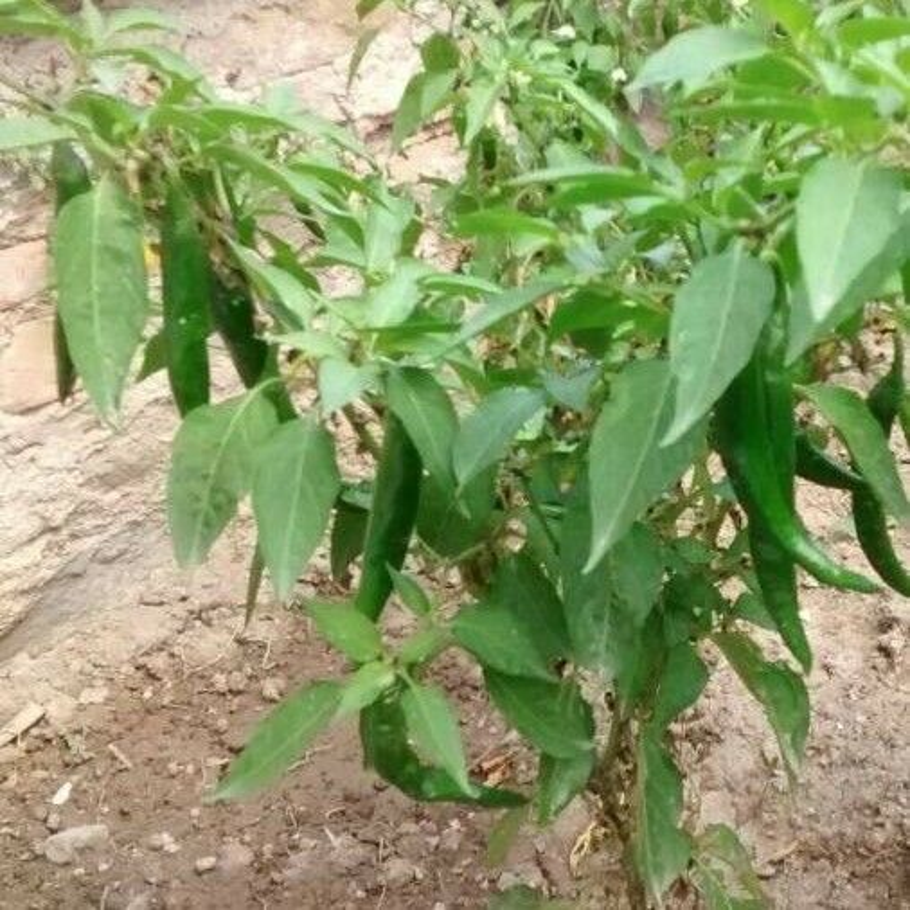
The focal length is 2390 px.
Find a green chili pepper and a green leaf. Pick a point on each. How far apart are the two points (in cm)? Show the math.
Green chili pepper: pixel (65, 193), depth: about 102.6 cm
Green leaf: pixel (101, 288), depth: about 95.9 cm
Difference in the image plane: about 5.2 cm
Depth difference = 102.6 - 95.9 = 6.7 cm
Distance = sqrt(difference in the image plane^2 + depth difference^2) = sqrt(5.2^2 + 6.7^2) = 8.5 cm
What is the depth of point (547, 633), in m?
1.119
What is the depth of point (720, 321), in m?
0.860
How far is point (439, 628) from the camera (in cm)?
110.4
